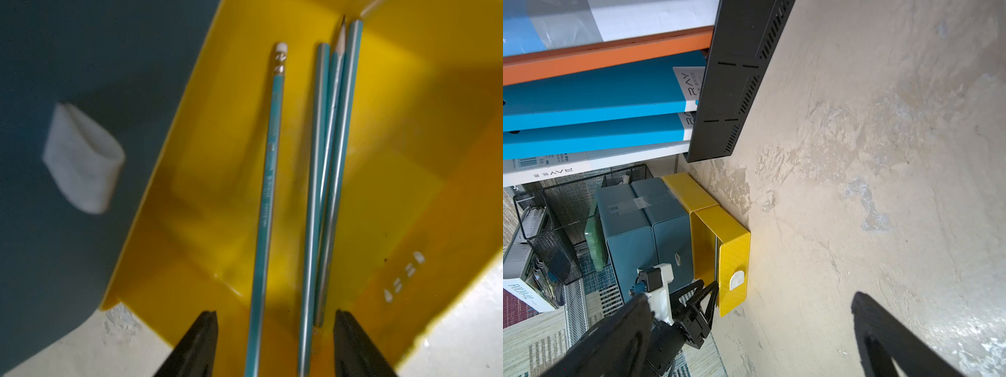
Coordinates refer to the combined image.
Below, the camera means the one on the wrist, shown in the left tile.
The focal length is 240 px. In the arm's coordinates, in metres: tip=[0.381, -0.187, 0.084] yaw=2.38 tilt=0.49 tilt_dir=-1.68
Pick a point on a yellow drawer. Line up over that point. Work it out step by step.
Yellow drawer: at (464, 128)
Where the gripper would land: (301, 280)
Offset right in the image ~ 0.080 m
Offset up in the image ~ 0.076 m
Image right, in the arm's axes = (cos(yaw), sin(yaw)) = (cos(2.38), sin(2.38)) = (-0.724, 0.690)
Image up, in the arm's axes = (-sin(yaw), cos(yaw)) = (-0.690, -0.724)
Move = offset right * image right + offset up * image up = 0.080 * (-0.724, 0.690) + 0.076 * (-0.690, -0.724) = (-0.110, 0.000) m
Goal = tip + move = (0.381, -0.187) + (-0.110, 0.000) = (0.271, -0.187) m
Length of the move = sqrt((-0.110)**2 + 0.000**2) = 0.110 m
Already lined up (within 0.02 m)? 0.110 >= 0.02, so no
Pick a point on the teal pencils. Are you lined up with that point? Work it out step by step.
Teal pencils: at (327, 165)
Where the gripper would land: (301, 280)
Offset right in the image ~ 0.012 m
Offset up in the image ~ 0.058 m
Image right, in the arm's axes = (cos(yaw), sin(yaw)) = (cos(2.38), sin(2.38)) = (-0.724, 0.690)
Image up, in the arm's axes = (-sin(yaw), cos(yaw)) = (-0.690, -0.724)
Move = offset right * image right + offset up * image up = 0.012 * (-0.724, 0.690) + 0.058 * (-0.690, -0.724) = (-0.049, -0.034) m
Goal = tip + move = (0.381, -0.187) + (-0.049, -0.034) = (0.332, -0.221) m
Length of the move = sqrt((-0.049)**2 + (-0.034)**2) = 0.060 m
Lined up (within 0.02 m)? 0.060 >= 0.02, so no
